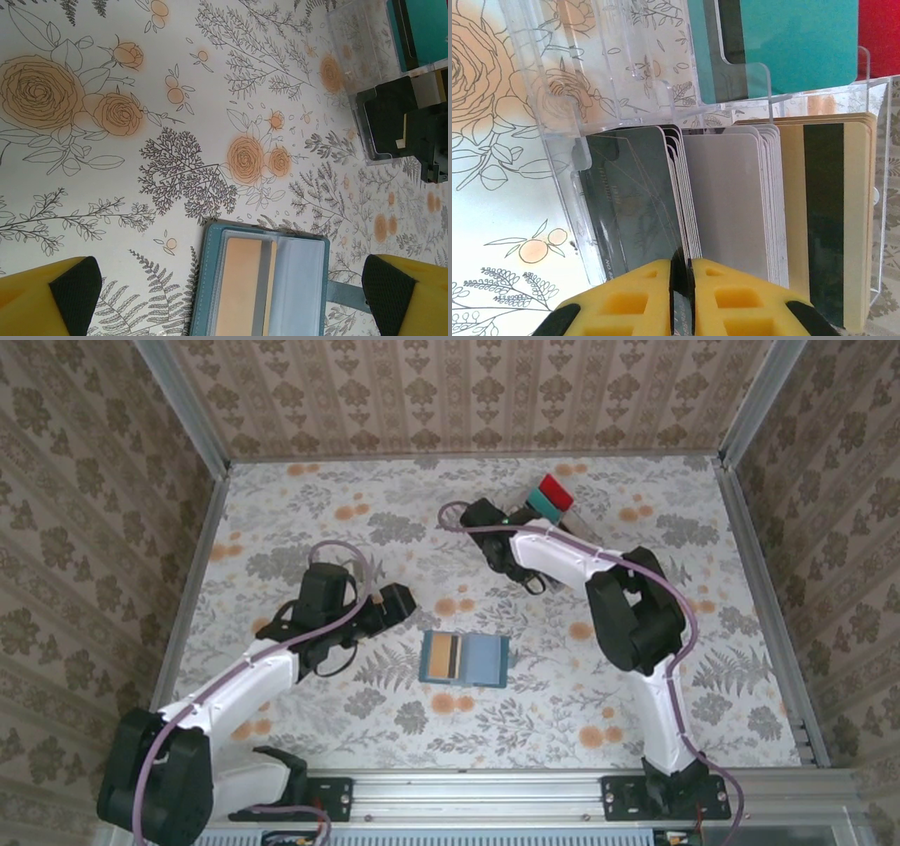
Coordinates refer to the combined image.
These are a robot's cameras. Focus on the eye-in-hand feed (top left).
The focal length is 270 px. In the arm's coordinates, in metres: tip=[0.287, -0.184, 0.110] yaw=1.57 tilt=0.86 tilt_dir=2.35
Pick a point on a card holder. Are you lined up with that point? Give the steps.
Card holder: pixel (308, 280)
Where the gripper would land if it went straight down: (132, 238)
Gap right in the picture: about 0.163 m
Gap up in the picture: about -0.055 m
Picture right, in the arm's axes = (cos(yaw), sin(yaw)) = (cos(1.57), sin(1.57)) = (0.001, 1.000)
Picture up, in the arm's axes = (-sin(yaw), cos(yaw)) = (-1.000, 0.001)
Move = gap right * picture right + gap up * picture up = 0.163 * (0.001, 1.000) + (-0.055) * (-1.000, 0.001) = (0.055, 0.163) m
New position = tip + move = (0.287, -0.184) + (0.055, 0.163) = (0.342, -0.021) m
Length of the move = sqrt(0.055^2 + 0.163^2) = 0.172 m
Lined up (within 0.02 m)? 0.172 >= 0.02, so no
